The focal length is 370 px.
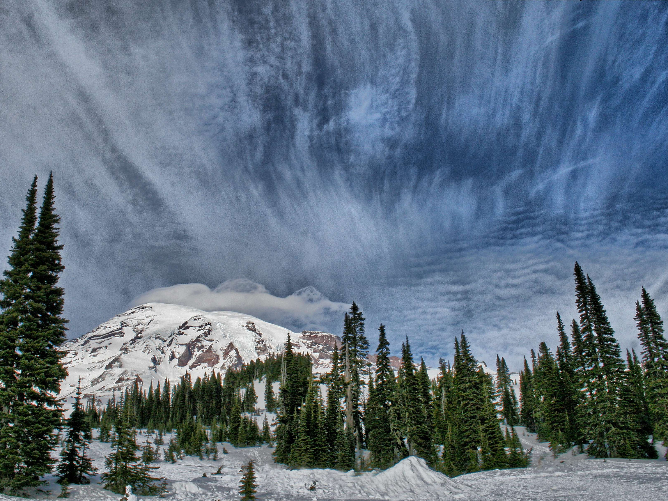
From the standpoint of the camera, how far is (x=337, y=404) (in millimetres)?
42577

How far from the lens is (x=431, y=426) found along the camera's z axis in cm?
4438

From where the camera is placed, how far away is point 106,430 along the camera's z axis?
79425 mm

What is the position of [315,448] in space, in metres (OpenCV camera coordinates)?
(-1.75, 19.95, 37.22)

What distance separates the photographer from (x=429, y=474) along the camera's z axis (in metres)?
24.8

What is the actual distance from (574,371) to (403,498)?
4287 cm

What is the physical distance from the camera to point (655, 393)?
3570cm

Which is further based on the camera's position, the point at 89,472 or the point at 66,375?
the point at 89,472

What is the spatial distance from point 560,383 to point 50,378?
57.5 metres

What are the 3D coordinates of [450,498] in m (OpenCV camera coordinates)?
(6.64, 14.03, 20.67)

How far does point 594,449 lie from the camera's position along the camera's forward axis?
3595 centimetres

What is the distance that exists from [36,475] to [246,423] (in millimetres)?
60828

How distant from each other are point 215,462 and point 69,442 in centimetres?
3115

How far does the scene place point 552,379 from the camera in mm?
51369

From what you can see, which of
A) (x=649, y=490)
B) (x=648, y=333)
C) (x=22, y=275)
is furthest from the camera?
(x=648, y=333)

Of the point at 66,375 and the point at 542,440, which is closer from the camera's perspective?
the point at 66,375

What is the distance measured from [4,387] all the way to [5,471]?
410cm

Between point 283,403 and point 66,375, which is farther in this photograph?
point 283,403

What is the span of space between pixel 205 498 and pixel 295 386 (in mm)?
34374

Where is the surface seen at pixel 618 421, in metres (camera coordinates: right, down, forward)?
(27.04, 16.24, 34.07)

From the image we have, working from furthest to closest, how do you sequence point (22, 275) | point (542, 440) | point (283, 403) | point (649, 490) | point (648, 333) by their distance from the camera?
point (542, 440)
point (283, 403)
point (648, 333)
point (22, 275)
point (649, 490)

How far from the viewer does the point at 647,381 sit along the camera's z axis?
37.1 metres

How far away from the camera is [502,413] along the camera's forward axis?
74.0 meters
